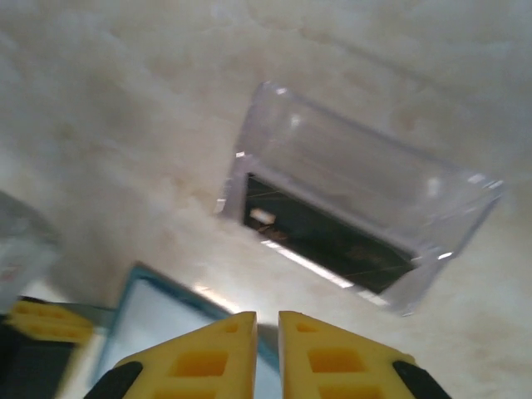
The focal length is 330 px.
In this picture, how far from the camera is the dark vip card @ (357, 257)? Answer: The camera is 15.4 centimeters from the dark vip card @ (357, 257).
Tell me how long the dark vip card @ (357, 257) is, end to end. Answer: Somewhere around 8.3 centimeters.
